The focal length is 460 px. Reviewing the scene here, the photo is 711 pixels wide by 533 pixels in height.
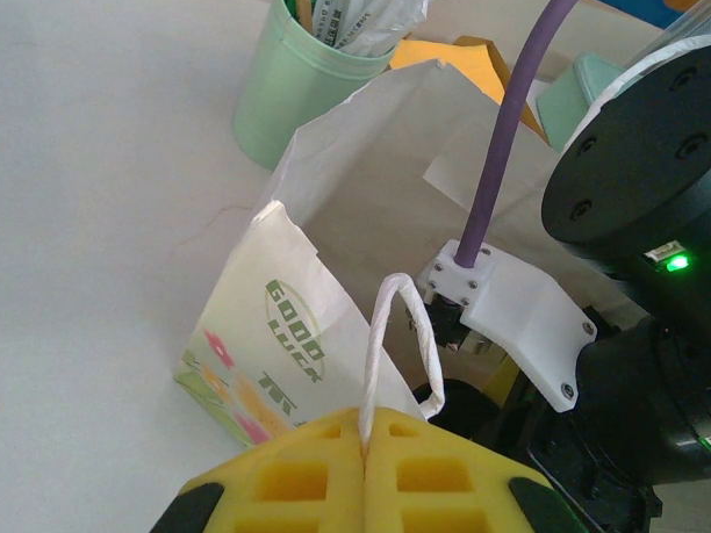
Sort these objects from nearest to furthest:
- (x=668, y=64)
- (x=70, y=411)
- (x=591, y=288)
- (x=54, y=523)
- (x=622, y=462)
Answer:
(x=668, y=64) < (x=622, y=462) < (x=591, y=288) < (x=54, y=523) < (x=70, y=411)

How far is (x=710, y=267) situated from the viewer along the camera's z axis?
97 mm

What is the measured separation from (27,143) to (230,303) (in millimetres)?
302

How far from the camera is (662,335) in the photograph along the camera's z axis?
0.160m

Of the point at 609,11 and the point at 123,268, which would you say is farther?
the point at 609,11

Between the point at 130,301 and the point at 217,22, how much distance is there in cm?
33.6

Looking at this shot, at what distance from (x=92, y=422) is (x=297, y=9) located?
0.330 meters

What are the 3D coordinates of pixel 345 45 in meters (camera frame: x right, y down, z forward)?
(-0.007, -0.164, 0.336)

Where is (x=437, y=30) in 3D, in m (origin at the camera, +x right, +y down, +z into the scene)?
(0.124, -0.358, 0.685)

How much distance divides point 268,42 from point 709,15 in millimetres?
776

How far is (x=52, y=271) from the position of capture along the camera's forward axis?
33.1 centimetres

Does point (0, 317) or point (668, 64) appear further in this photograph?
point (0, 317)

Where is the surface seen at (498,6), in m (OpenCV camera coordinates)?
(0.212, -0.385, 0.665)

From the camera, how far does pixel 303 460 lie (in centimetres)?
7.2

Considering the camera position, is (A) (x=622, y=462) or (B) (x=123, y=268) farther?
(B) (x=123, y=268)

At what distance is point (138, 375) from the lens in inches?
12.92

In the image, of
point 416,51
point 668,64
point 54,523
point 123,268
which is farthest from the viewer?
point 416,51

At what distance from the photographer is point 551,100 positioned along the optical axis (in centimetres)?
70.1

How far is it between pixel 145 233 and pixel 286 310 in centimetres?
26.6

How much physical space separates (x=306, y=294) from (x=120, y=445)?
0.243 meters

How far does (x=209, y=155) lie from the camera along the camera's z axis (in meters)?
0.428

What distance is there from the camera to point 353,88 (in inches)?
14.31

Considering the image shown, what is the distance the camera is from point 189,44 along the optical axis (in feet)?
1.546
